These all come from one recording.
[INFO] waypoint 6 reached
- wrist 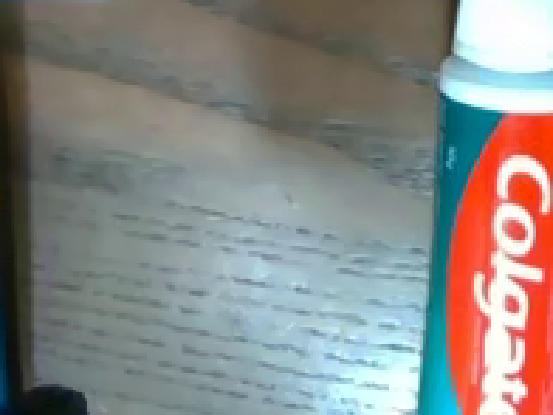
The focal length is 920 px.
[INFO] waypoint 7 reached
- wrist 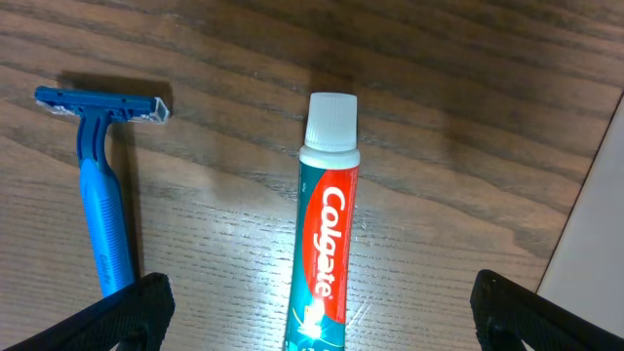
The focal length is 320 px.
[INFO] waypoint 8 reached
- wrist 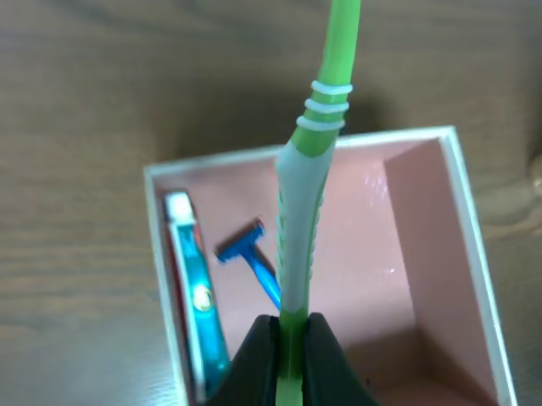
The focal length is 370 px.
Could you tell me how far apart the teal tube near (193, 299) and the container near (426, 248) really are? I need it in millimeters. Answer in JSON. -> {"value_mm": 176}
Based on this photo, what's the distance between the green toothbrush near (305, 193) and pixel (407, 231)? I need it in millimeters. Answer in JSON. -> {"value_mm": 252}
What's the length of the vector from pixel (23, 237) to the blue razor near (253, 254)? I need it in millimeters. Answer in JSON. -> {"value_mm": 163}
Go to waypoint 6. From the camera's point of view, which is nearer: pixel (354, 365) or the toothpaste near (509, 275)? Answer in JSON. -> {"value": "toothpaste near (509, 275)"}
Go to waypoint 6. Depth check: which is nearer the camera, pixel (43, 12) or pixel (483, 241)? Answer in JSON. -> {"value": "pixel (483, 241)"}
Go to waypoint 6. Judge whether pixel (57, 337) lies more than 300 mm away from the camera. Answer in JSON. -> {"value": false}
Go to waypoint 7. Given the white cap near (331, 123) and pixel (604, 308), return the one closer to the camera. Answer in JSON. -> {"value": "white cap near (331, 123)"}
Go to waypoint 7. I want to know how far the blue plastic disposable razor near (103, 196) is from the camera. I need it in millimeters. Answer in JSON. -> {"value_mm": 114}
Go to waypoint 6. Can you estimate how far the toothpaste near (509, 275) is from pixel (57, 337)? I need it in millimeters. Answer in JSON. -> {"value_mm": 83}
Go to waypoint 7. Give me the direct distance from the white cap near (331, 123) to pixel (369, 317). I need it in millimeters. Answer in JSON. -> {"value_mm": 99}
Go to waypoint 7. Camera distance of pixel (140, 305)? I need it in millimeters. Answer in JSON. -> {"value_mm": 80}
